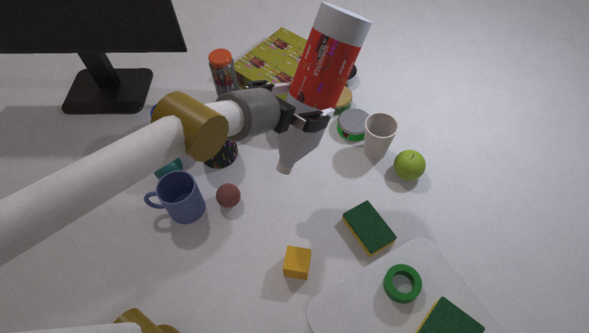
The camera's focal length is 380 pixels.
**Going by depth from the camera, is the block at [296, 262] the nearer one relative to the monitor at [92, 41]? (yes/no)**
yes

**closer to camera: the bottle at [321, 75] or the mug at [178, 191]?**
the bottle

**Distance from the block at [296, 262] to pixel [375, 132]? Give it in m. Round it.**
0.37 meters

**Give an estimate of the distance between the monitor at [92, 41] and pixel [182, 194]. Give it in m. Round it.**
0.43 meters

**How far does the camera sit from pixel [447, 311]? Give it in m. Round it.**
0.50 meters

